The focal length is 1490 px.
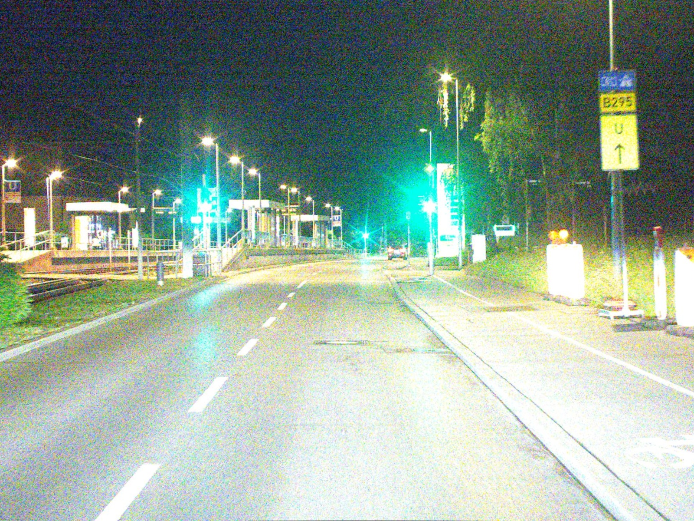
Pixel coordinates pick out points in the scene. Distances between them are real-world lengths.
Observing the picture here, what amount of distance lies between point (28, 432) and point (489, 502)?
449cm

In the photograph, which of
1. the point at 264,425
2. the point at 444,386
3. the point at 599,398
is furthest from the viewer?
the point at 444,386

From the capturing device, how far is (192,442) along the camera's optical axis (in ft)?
37.2

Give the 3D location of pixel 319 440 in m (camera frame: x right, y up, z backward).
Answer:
(-0.21, -1.37, -11.45)

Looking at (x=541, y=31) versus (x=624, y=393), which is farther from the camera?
(x=541, y=31)

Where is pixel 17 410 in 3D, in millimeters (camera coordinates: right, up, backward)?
(-2923, -1324, -13206)

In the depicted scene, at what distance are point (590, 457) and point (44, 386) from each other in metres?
7.14

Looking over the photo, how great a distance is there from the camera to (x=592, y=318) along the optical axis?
25724 millimetres

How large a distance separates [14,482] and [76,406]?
4133mm

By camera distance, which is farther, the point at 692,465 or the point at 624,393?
the point at 624,393

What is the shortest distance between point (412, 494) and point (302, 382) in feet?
22.8

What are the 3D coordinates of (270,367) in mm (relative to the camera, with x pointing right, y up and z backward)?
(-919, -1269, -17798)

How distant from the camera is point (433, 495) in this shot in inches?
358

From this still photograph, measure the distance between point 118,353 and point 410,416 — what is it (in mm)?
7411

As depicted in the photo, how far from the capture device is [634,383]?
1477cm

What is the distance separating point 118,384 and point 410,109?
62341mm

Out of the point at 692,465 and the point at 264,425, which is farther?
the point at 264,425

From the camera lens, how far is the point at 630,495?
8.66 m

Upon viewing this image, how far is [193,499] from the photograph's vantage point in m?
8.84

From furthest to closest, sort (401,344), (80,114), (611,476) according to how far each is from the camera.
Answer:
(80,114)
(401,344)
(611,476)

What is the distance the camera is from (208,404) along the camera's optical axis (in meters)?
13.8

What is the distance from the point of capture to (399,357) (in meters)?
19.6

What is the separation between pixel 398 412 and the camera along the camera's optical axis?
13343 mm
